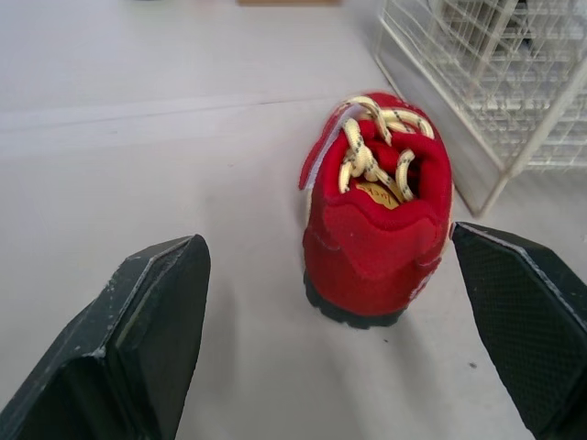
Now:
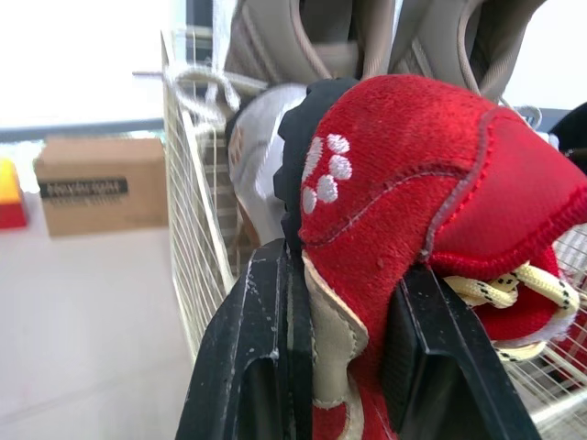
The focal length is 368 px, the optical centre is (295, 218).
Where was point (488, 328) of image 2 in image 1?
on the gripper
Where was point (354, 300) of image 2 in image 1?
moved
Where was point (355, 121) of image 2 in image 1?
moved
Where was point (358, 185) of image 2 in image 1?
moved
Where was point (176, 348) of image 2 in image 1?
[375, 68]
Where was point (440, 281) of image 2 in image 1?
on the gripper
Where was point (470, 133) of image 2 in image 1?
moved
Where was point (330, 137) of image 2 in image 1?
moved
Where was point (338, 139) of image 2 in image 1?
moved
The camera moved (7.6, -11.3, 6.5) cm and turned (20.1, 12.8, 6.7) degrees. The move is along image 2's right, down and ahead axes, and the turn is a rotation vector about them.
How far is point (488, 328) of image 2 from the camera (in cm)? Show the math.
Match in image 1: it moves with the camera, so can't triangulate
Depth: about 7.4 cm
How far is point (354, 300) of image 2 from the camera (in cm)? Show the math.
Match in image 1: it moved, so can't triangulate
Depth: about 6.4 cm
